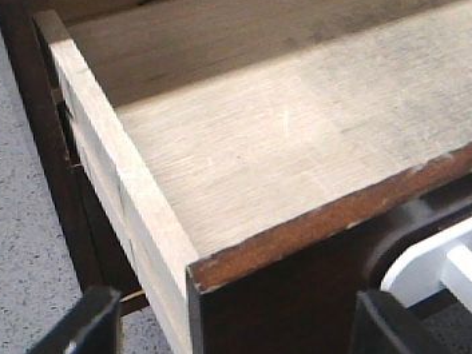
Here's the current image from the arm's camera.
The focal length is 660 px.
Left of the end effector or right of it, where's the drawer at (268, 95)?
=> right
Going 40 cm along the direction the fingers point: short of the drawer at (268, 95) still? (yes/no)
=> no
